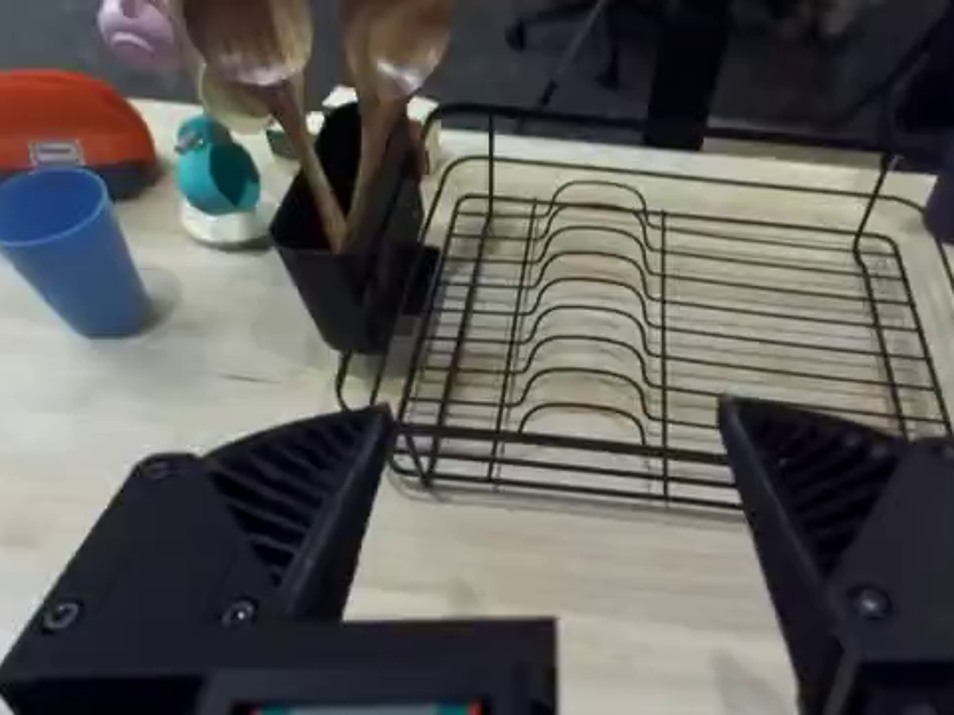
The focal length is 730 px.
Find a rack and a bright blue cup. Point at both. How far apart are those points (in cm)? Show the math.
Rack: at (644, 294), depth ~ 57.5 cm
Bright blue cup: at (44, 215), depth ~ 49.9 cm
Gap across the image ~ 42.6 cm
Depth gap = 57.5 - 49.9 = 7.6 cm
Straight-line distance = sqrt(gap across the image**2 + depth gap**2) = sqrt(42.6**2 + 7.6**2) = 43.3 cm
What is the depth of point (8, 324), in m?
0.534
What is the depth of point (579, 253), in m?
0.602
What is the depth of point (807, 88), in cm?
228.1
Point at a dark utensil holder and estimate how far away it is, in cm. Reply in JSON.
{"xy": [362, 288], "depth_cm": 44.2}
